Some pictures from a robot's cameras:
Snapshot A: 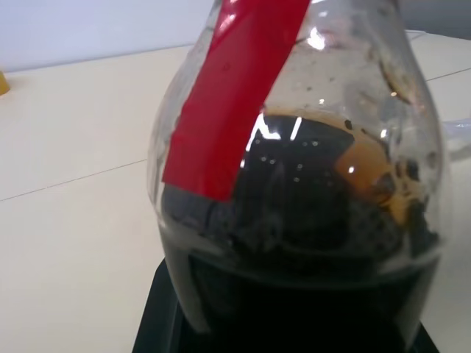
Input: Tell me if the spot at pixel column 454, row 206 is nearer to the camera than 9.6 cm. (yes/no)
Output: No.
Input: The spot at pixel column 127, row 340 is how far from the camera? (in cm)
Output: ~13.8 cm.
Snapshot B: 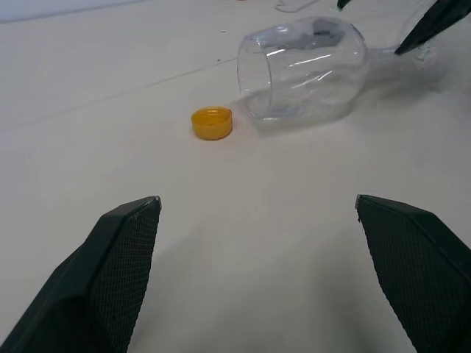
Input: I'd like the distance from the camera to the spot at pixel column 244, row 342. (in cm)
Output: ~9.9 cm.
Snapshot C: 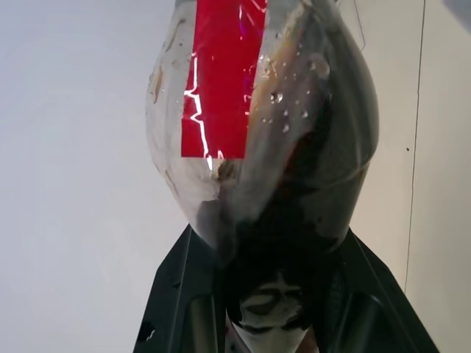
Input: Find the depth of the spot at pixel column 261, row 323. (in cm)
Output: ~7.0 cm.
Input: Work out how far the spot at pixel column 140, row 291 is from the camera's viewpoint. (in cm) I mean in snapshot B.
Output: ~7.9 cm.
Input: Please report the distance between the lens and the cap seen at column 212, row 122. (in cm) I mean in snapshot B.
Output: ~22.2 cm.
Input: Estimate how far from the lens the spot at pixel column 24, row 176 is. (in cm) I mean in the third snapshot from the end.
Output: ~24.9 cm.
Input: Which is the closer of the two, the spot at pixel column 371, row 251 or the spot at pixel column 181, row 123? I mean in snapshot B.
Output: The spot at pixel column 371, row 251.
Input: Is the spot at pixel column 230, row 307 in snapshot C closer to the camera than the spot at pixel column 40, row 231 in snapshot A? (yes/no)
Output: Yes.
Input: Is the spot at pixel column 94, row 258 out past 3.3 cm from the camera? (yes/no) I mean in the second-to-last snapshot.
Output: Yes.
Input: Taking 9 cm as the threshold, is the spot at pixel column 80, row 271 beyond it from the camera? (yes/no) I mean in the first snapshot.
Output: Yes.
